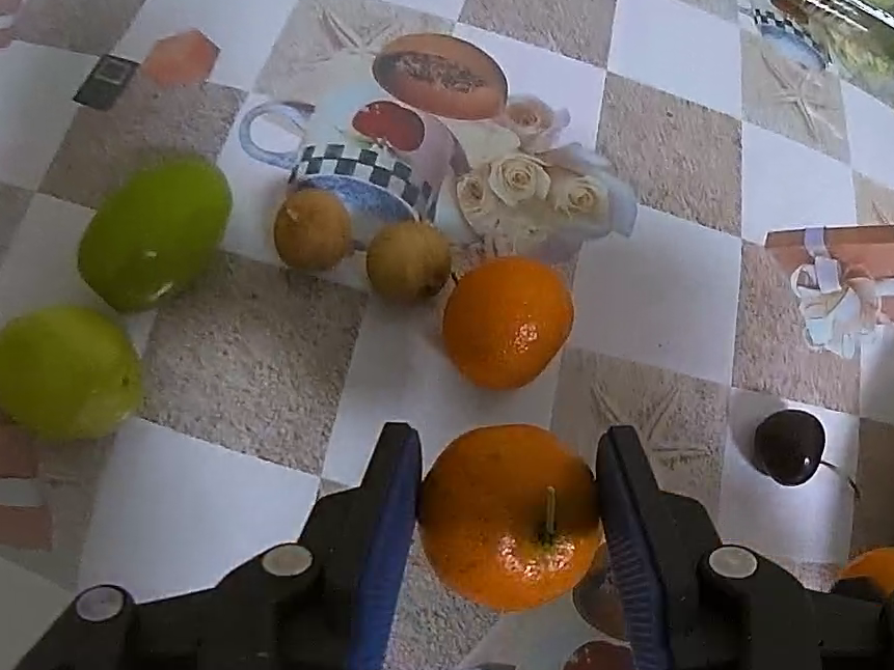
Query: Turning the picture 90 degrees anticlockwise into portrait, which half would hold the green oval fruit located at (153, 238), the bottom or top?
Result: bottom
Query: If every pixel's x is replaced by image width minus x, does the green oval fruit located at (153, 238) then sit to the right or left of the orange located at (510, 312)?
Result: right
